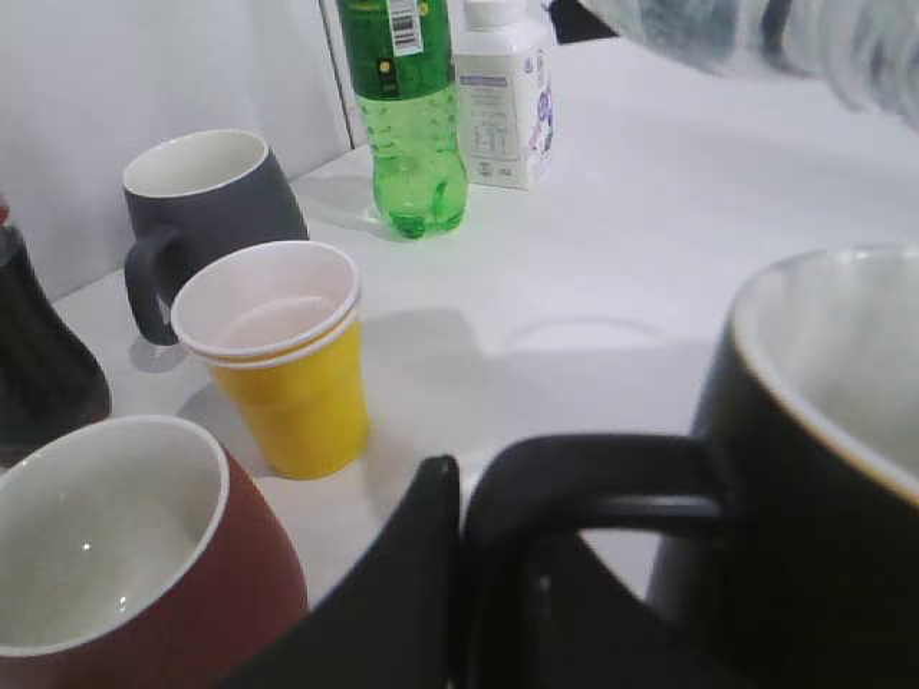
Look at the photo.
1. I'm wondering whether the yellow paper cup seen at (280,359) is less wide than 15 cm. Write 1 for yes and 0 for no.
1
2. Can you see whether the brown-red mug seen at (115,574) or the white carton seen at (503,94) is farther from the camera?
the white carton
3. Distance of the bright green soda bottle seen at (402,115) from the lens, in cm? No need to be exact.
43 cm
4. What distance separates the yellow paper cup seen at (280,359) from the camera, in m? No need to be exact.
0.26 m
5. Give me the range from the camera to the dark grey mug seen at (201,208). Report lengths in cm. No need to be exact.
36 cm
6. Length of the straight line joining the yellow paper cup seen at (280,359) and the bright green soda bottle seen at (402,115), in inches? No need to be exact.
9 in
